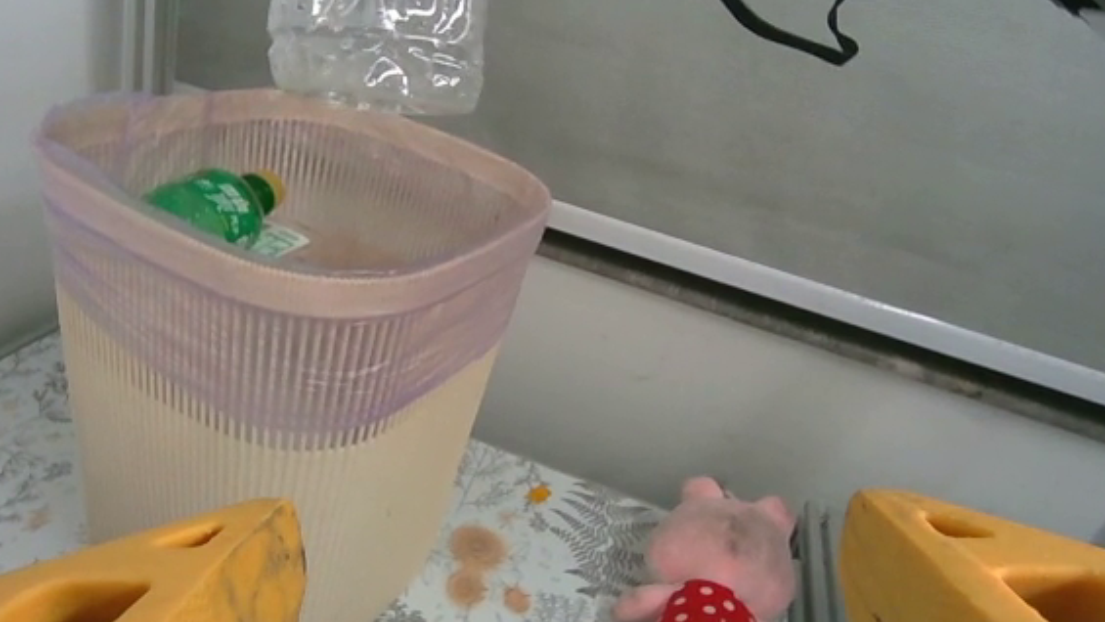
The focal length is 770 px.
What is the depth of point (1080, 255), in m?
0.65
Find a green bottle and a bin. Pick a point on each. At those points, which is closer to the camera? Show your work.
Green bottle: pixel (221, 206), depth ≈ 47.0 cm
Bin: pixel (292, 366), depth ≈ 35.0 cm
Comparison: 35.0 < 47.0
Closer: bin
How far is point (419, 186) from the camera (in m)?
0.57
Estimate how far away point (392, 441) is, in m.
0.41
